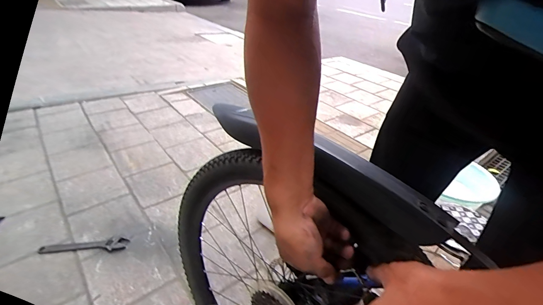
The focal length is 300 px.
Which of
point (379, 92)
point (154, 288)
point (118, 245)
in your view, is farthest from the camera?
point (379, 92)

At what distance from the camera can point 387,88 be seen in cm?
265.0

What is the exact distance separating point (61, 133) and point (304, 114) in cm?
161.9

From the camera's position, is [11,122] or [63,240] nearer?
[63,240]

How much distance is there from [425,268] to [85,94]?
2271mm

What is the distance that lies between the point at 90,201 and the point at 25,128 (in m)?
0.646

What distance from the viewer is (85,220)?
1090 mm

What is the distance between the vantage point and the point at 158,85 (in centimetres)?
220.8

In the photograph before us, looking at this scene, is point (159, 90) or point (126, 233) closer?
point (126, 233)

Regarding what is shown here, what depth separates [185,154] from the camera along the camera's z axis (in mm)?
1511

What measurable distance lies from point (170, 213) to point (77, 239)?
32.2 cm

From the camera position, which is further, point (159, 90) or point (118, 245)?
point (159, 90)

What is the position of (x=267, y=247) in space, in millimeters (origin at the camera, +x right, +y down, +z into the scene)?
(-16, 355, 1106)

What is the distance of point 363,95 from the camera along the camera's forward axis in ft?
8.003

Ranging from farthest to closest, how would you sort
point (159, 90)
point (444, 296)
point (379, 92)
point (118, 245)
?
1. point (379, 92)
2. point (159, 90)
3. point (118, 245)
4. point (444, 296)

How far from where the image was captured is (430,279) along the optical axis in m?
0.270

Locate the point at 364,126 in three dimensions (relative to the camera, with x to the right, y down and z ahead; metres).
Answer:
(0.618, -0.174, 1.952)

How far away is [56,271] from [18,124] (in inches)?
37.07

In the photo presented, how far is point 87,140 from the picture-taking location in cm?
153.2

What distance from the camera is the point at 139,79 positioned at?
232.9 centimetres

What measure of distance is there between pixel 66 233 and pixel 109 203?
0.173 m

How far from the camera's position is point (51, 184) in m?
1.239

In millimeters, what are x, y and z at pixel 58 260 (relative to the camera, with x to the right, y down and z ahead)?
(-691, 350, 958)
